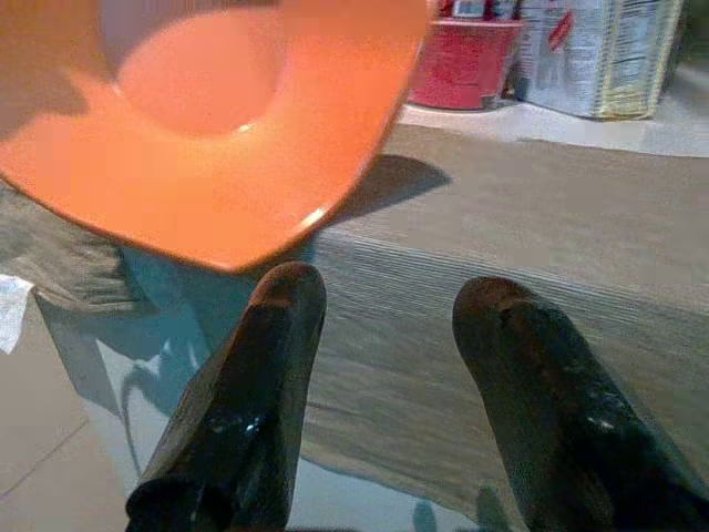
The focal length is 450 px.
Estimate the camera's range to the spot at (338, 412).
260 mm.

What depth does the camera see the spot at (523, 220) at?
203 mm.

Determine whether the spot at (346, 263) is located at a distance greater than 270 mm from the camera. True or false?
False.

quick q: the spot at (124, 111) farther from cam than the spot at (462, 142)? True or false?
False.

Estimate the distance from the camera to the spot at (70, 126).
229 mm.

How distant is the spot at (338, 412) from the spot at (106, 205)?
164 mm.

